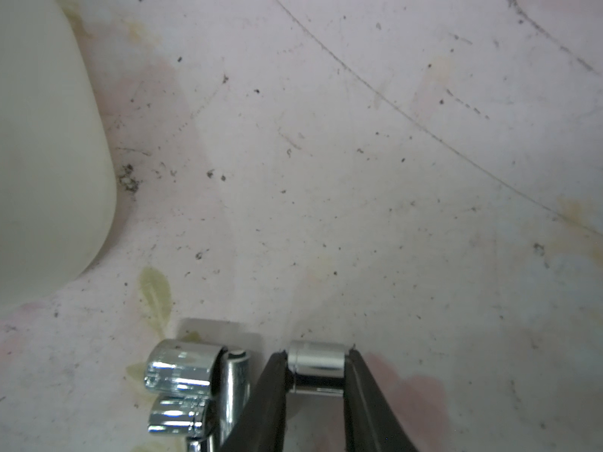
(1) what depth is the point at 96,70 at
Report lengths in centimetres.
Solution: 12.7 centimetres
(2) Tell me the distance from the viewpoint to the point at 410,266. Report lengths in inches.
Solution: 4.1 inches
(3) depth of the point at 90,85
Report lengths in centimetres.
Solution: 12.4 centimetres
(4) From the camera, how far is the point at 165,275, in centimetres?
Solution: 11.4 centimetres
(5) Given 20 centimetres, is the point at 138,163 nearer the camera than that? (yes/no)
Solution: yes
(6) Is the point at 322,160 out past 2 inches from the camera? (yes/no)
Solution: yes
